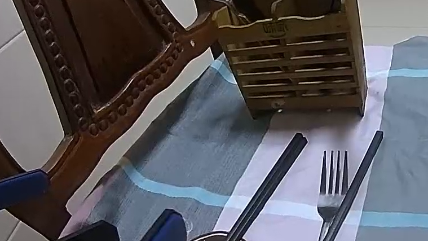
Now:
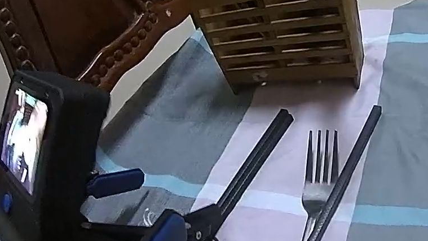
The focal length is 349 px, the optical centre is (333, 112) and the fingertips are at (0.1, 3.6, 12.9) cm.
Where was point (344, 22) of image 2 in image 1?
[353, 60]
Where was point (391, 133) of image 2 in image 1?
[391, 154]
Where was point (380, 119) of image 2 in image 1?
[382, 142]
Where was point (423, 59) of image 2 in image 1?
[418, 91]
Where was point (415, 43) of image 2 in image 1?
[412, 77]
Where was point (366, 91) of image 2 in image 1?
[370, 118]
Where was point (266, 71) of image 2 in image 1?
[283, 100]
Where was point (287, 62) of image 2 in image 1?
[302, 92]
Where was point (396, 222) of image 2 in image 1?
[397, 224]
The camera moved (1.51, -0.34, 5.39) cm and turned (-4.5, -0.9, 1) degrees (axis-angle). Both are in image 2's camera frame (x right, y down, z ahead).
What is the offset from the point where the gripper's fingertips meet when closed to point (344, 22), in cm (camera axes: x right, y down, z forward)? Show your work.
In image 1: (353, 60)
Lens distortion: small
Without the rotation = (353, 60) rotated by (4.5, 0.9, -1) degrees = (358, 31)
Shift in x = 358 − 344 = 14 px
Pixels from centre = 358 − 333 = 25 px
Depth = (focal length × move right − pixels from centre × move ahead) ÷ shift = (349 × 1.51 − 25 × 5.39) ÷ 14 = (526.99 − 134.75) ÷ 14 = 392.24 ÷ 14 = 28.0 cm
Right of the camera ≈ 1.0 cm
Down from the camera ≈ -7.4 cm
From the fingertips = (right, down, depth) − fingertips = (1.0, -7.4, 28.0) − (0.1, 3.6, 12.9) = (0.9, -11.0, 15.1) cm
Would the fingertips close on that exact spot? no
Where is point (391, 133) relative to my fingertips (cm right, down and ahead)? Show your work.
In image 1: (391, 154)
Lens distortion: small
Without the rotation = (391, 154) rotated by (4.5, 0.9, -1) degrees = (397, 125)
Shift in y = 125 − 133 = -8 px, too small to triangulate
Estimated depth ≈ 27.7 cm
Right of the camera = (x − centre x) × depth ÷ focal length = (391 − 333) × 27.7 ÷ 349 = 4.6 cm
Down from the camera = (y − centre y) × depth ÷ focal length = (133 − 112) × 27.7 ÷ 349 = 1.7 cm
From the fingertips = (right, down, depth) − fingertips = (4.6, 1.7, 27.7) − (0.1, 3.6, 12.9) = (4.5, -1.9, 14.8) cm
Would the fingertips close on that exact spot? no
